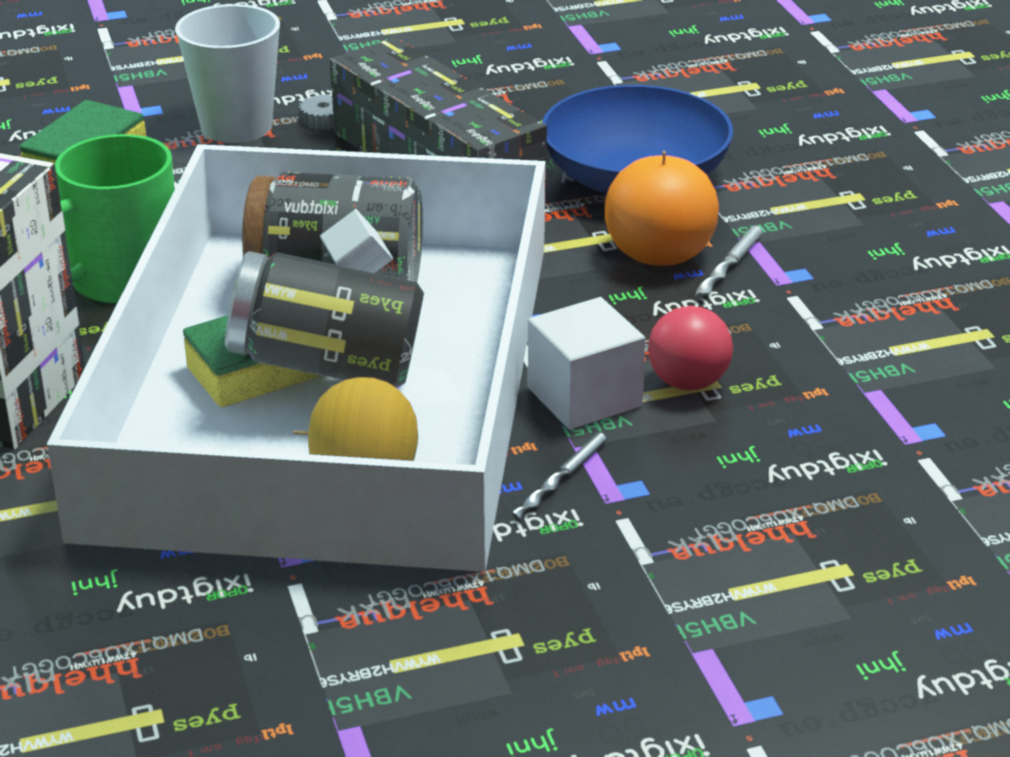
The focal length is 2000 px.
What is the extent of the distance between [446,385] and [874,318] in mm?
316

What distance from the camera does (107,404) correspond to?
128.1 cm

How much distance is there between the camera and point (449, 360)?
1384 millimetres

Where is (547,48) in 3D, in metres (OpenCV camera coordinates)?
(0.038, -0.298, 1.806)

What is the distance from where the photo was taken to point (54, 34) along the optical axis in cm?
183.4

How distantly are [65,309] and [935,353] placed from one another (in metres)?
0.596

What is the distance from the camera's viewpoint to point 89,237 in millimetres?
1425

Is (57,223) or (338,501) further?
(57,223)

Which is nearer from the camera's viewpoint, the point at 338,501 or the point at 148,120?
the point at 338,501

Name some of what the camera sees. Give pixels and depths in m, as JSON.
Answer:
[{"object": "block", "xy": [585, 362], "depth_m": 1.296}]

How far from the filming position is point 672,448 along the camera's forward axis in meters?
1.303

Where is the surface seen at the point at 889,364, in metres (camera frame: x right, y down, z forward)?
(0.265, -0.010, 1.383)

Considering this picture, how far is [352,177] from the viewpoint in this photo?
1.423 meters

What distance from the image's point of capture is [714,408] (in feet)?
4.397

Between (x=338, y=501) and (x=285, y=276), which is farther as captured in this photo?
(x=285, y=276)

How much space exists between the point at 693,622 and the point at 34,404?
0.464m

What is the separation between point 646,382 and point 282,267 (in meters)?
0.263

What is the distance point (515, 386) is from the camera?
4.378 feet
